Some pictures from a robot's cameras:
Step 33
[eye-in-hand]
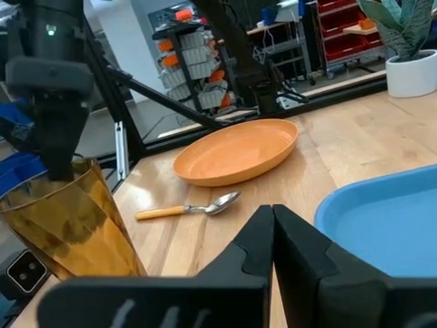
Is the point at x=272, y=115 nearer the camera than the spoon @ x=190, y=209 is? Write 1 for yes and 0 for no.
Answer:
0
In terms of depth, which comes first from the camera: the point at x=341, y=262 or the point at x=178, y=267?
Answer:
The point at x=341, y=262
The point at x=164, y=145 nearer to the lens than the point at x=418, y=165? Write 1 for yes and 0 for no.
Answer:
0
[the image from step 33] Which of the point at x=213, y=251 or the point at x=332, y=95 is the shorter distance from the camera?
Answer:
The point at x=213, y=251
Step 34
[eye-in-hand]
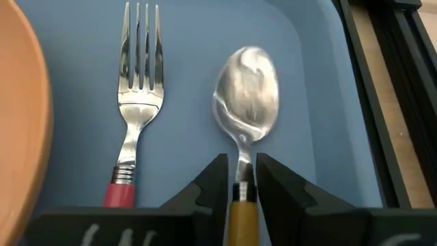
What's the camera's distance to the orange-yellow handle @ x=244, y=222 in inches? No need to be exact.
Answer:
Approximately 4 inches
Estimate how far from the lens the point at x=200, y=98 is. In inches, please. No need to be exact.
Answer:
Approximately 5 inches
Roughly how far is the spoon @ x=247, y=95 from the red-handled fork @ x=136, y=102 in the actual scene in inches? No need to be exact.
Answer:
Approximately 2 inches
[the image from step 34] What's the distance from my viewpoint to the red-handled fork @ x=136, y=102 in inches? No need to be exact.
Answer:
Approximately 5 inches
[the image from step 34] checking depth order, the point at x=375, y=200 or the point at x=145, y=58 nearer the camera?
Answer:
The point at x=375, y=200
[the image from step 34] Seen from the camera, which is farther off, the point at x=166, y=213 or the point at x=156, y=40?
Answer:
The point at x=156, y=40
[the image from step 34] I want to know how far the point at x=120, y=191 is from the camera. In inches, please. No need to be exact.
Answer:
Approximately 4 inches
